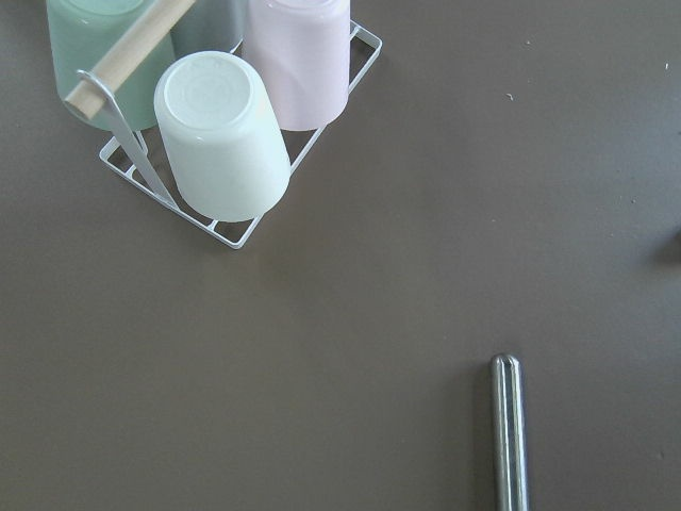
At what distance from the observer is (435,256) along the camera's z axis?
1.376 feet

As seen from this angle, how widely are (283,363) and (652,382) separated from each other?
1.023ft

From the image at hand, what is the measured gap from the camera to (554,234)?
0.44 meters

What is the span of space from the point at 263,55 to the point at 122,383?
0.26 metres

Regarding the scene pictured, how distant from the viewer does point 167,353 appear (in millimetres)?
377

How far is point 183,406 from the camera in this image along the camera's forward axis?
370mm

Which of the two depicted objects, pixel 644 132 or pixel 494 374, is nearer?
pixel 494 374

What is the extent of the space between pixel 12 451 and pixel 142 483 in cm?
9.4

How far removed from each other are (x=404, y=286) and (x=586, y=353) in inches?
6.47

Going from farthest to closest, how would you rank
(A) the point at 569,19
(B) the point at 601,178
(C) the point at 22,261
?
1. (A) the point at 569,19
2. (B) the point at 601,178
3. (C) the point at 22,261

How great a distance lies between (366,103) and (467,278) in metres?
0.18

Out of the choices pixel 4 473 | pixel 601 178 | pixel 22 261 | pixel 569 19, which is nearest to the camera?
pixel 4 473

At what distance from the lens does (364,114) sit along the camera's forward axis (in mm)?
440

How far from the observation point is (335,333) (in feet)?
1.30

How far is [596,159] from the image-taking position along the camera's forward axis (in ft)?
1.50

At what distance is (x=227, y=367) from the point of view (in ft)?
1.25

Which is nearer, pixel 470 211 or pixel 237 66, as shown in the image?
pixel 237 66

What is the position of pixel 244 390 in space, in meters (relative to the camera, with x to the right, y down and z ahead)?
(-0.074, 0.101, 0.378)

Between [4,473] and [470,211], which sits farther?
[470,211]

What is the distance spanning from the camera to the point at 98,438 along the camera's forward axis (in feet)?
1.18

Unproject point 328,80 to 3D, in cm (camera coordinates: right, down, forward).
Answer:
(-0.8, -11.1, 30.8)

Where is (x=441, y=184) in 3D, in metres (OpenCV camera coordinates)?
(0.088, -0.065, 0.434)

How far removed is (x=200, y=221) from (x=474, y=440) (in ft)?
0.91
